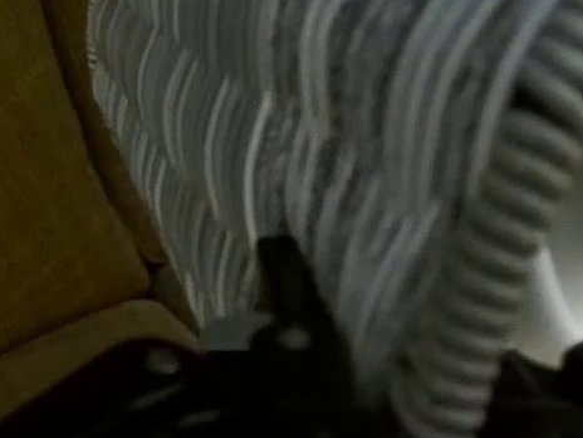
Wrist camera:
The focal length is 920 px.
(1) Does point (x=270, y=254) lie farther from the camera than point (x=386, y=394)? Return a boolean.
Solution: True
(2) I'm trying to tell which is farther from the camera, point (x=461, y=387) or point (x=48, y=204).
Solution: Point (x=48, y=204)
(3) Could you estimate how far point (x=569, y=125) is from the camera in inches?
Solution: 4.2 inches
